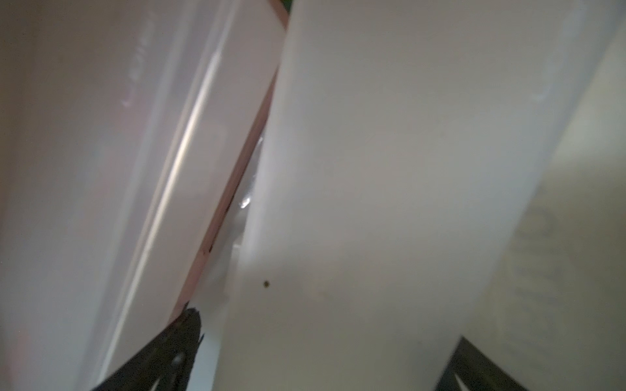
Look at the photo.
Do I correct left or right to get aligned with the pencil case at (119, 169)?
Pretty sure it's left.
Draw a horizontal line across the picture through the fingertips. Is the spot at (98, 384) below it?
Yes.
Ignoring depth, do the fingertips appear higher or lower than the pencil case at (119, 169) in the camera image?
The fingertips are lower in the camera image.
